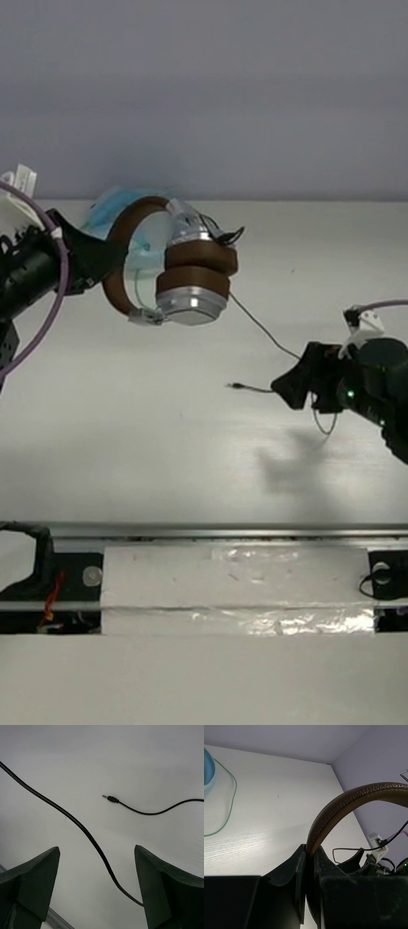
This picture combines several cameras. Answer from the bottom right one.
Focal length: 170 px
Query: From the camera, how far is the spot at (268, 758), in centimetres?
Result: 67.4 centimetres
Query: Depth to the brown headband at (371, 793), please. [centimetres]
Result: 12.1 centimetres
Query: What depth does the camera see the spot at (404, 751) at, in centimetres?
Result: 70.4 centimetres
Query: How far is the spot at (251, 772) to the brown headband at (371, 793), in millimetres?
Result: 552 millimetres
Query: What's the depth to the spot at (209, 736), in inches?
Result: 20.0 inches
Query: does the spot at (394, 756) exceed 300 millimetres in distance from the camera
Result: yes
